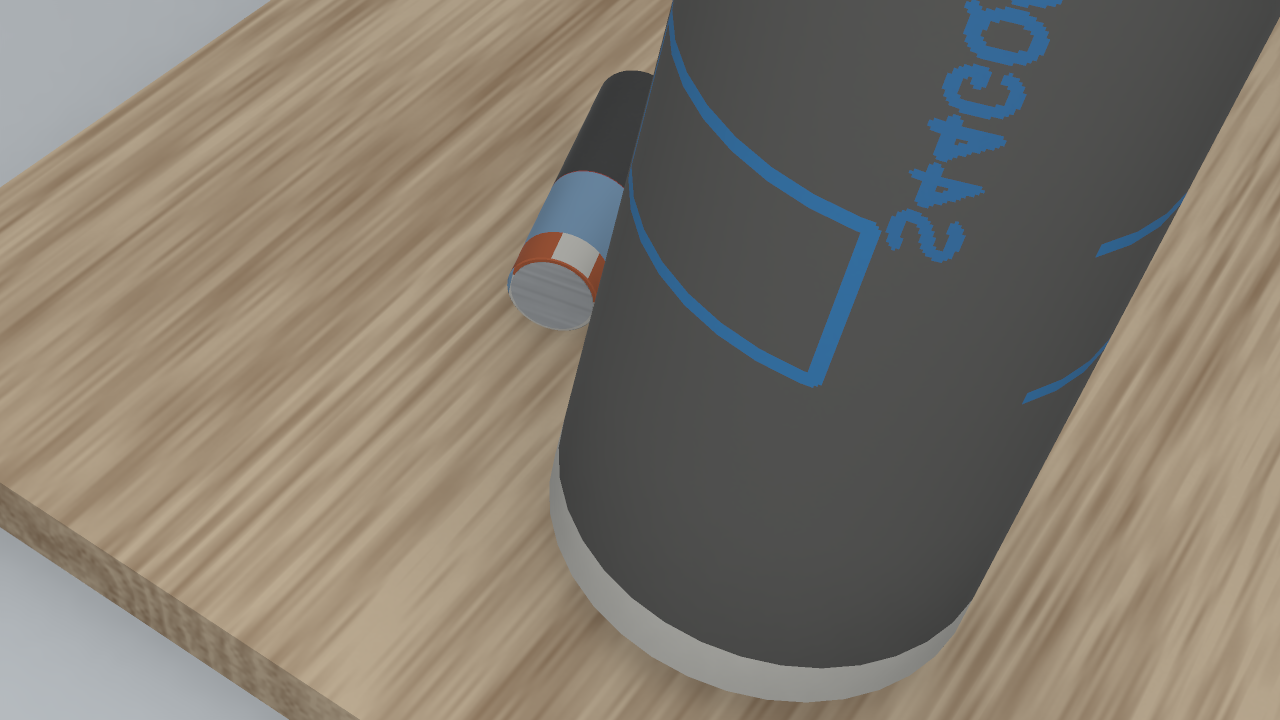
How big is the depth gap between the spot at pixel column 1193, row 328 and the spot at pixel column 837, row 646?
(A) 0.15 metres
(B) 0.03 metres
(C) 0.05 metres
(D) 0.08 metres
D
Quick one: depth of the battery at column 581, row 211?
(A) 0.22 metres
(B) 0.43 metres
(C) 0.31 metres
C
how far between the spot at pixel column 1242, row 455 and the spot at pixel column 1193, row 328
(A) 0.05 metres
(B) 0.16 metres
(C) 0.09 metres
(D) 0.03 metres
D
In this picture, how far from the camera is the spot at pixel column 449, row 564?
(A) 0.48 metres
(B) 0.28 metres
B
